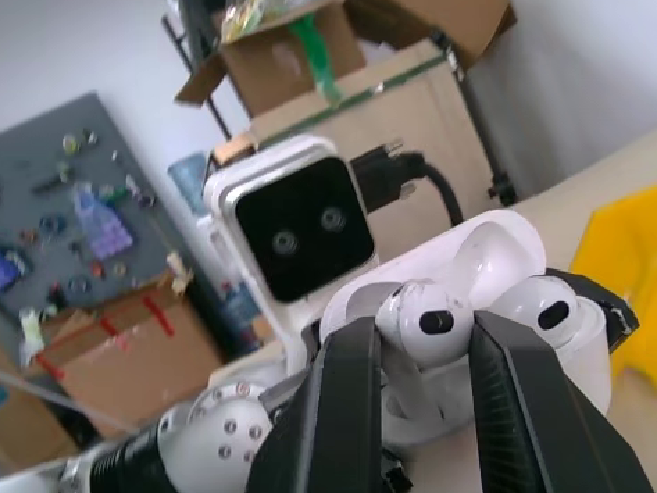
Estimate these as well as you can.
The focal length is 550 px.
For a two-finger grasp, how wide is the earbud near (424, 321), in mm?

17

